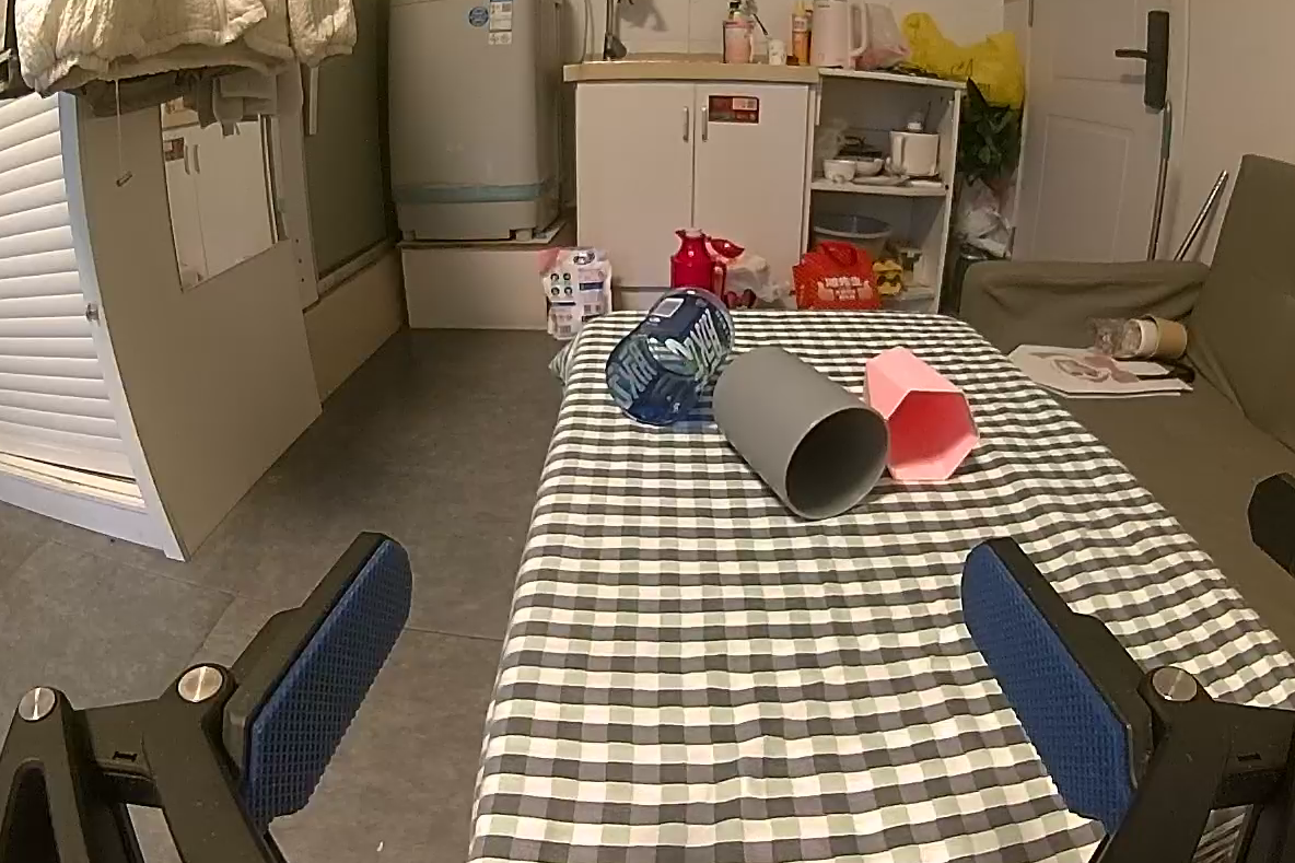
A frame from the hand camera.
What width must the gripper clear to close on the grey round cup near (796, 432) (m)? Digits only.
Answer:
0.065
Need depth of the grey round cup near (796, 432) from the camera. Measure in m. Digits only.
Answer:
0.342
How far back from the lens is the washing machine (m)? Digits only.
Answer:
1.699
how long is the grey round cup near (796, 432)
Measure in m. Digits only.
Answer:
0.115
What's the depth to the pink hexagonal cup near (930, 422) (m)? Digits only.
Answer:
0.396
